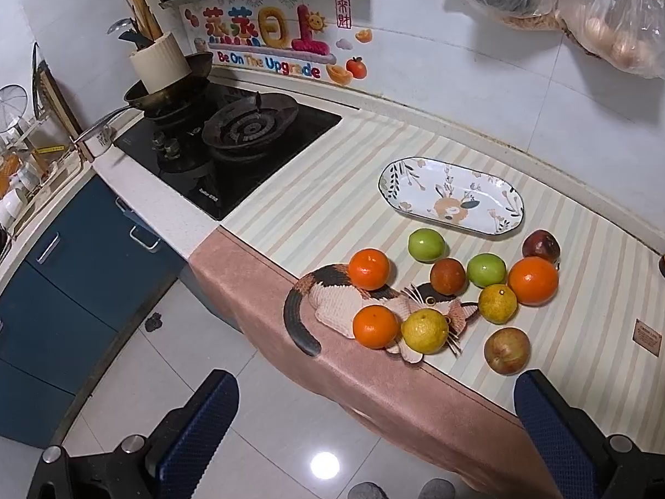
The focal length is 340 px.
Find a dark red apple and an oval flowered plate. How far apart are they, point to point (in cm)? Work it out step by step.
Dark red apple: pixel (538, 243), depth ≈ 50.8 cm
Oval flowered plate: pixel (456, 196), depth ≈ 62.6 cm
Offset across the image ≈ 15.0 cm
Depth offset = 62.6 - 50.8 = 11.8 cm
Straight-line distance = √(offset across the image² + depth offset²) = √(15.0² + 11.8²) = 19.1 cm
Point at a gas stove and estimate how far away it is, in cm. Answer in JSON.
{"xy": [163, 142], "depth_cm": 73.2}
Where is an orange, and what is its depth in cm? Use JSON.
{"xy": [532, 278], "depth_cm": 47.0}
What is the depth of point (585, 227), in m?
0.596
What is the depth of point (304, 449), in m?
1.080
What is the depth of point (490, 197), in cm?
62.5
